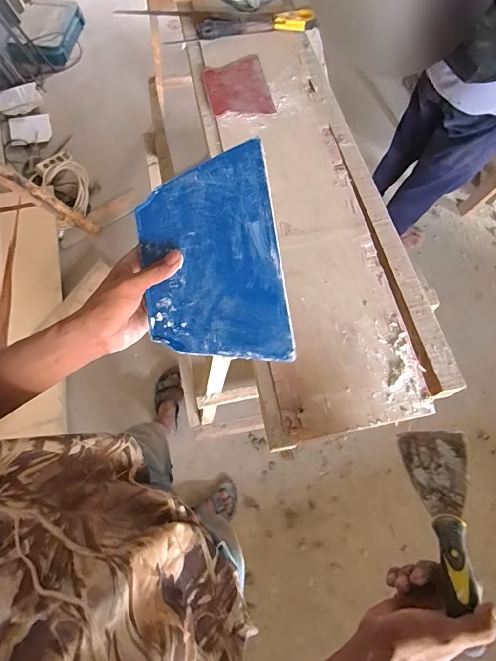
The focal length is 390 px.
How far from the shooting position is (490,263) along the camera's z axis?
1.79m

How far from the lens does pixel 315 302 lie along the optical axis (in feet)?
1.90

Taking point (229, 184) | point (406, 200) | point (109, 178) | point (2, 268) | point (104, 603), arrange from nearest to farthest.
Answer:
point (104, 603) → point (229, 184) → point (406, 200) → point (2, 268) → point (109, 178)

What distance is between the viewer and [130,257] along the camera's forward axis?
0.41 m

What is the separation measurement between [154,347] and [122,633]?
1284mm

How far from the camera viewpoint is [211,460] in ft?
4.73

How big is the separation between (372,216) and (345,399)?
31.9cm

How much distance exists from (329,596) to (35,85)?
276.9cm

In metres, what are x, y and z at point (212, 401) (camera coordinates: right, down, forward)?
(-0.089, 0.176, 0.982)

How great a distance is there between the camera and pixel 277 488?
4.575ft

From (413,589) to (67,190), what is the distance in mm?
2035

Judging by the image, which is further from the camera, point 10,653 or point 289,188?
point 289,188

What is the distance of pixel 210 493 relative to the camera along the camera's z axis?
137.6 cm

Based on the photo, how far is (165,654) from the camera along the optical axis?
309mm

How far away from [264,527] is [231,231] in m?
1.23

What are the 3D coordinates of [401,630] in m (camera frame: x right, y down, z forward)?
(0.140, 0.273, 0.373)

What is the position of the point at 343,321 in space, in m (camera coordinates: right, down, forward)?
(0.140, -0.014, 0.567)

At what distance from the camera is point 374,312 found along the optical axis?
57.1 centimetres

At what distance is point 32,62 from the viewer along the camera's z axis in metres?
2.15

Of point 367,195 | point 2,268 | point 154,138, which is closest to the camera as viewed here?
point 367,195

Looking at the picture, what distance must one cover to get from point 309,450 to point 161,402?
0.57 m

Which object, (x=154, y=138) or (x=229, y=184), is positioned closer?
(x=229, y=184)
